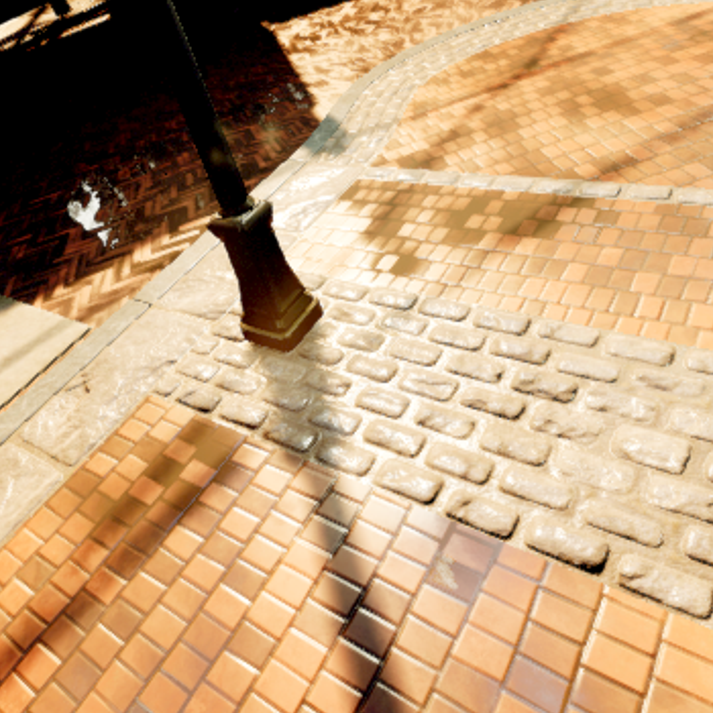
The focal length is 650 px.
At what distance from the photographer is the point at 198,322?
4.25m

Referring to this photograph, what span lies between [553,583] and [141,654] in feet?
5.40

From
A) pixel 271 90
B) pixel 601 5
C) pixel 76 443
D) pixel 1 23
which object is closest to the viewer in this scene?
pixel 76 443

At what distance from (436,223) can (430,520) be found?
225 centimetres

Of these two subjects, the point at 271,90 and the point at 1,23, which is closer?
the point at 271,90

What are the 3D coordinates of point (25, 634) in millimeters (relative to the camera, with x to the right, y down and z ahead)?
(-1465, 1197, 2961)

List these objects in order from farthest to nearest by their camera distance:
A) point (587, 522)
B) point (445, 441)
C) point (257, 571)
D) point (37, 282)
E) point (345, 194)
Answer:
point (37, 282) > point (345, 194) > point (445, 441) > point (257, 571) > point (587, 522)

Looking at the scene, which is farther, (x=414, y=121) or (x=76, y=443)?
(x=414, y=121)

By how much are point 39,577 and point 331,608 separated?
1.46m

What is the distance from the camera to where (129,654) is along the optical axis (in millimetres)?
2796

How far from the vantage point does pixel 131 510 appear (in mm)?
3315

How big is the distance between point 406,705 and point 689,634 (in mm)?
975

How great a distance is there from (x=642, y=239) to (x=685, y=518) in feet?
5.94

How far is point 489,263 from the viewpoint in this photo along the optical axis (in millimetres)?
4026

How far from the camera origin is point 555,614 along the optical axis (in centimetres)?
256

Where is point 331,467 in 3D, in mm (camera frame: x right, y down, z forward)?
(-133, 499, 3197)

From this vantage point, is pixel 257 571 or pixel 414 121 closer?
pixel 257 571

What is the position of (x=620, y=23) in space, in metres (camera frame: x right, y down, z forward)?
(2.67, -3.41, 6.44)

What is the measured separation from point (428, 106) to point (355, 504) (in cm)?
428

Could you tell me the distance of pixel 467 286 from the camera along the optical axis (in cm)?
394

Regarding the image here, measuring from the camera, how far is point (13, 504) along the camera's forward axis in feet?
11.4

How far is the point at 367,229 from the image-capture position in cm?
462

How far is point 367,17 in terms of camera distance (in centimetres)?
889
